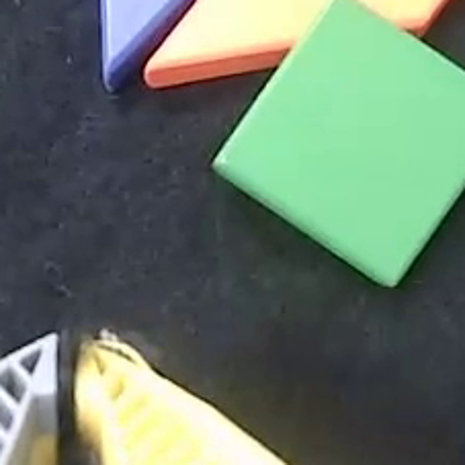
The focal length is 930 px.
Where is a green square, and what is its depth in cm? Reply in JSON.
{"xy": [369, 132], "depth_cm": 14.7}
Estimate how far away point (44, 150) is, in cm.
16.5
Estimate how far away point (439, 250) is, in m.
0.155
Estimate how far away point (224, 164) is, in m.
0.149
